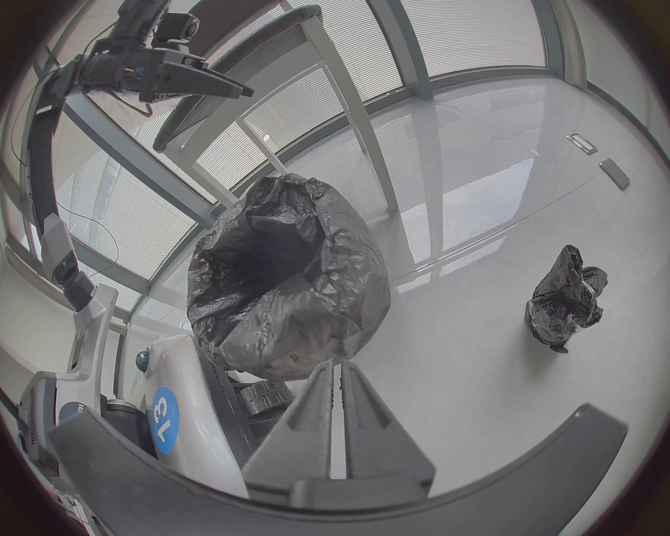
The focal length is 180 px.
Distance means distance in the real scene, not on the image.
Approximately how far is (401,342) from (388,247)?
0.672 feet

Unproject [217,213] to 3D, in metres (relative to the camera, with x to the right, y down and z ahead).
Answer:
(-0.775, -0.371, 1.057)

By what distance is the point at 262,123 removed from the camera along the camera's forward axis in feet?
2.498

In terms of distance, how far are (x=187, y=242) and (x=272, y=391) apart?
1429 millimetres

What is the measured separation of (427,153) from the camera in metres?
0.471

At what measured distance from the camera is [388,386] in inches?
10.69

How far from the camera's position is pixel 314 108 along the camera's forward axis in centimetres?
74.8

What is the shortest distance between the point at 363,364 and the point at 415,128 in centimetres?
81.4

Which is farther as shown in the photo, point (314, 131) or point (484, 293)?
point (314, 131)

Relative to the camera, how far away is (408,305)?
32.2 cm

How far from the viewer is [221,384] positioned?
0.213 m

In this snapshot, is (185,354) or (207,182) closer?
(185,354)

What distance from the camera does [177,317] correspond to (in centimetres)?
78.5

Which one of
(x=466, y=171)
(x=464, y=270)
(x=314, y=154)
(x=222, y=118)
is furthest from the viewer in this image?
(x=314, y=154)

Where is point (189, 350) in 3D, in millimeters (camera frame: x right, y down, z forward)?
(-232, 133, 229)

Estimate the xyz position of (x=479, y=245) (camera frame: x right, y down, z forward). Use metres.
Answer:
(0.293, -0.045, 0.296)

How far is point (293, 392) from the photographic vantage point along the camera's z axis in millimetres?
359

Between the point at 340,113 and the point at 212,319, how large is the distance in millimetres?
1084

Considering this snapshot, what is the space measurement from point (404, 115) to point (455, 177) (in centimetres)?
51.8

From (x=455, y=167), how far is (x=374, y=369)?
1.787 ft

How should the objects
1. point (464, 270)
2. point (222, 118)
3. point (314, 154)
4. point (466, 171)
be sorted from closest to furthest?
point (222, 118) → point (464, 270) → point (466, 171) → point (314, 154)

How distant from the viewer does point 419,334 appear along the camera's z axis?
0.288 meters

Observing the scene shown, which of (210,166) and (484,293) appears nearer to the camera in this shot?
(484,293)
